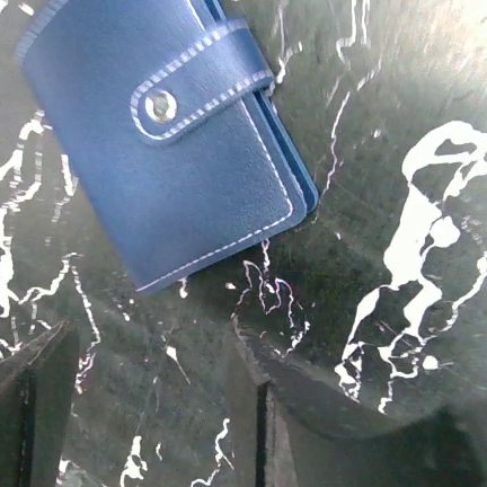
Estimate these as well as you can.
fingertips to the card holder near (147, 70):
0.08 m
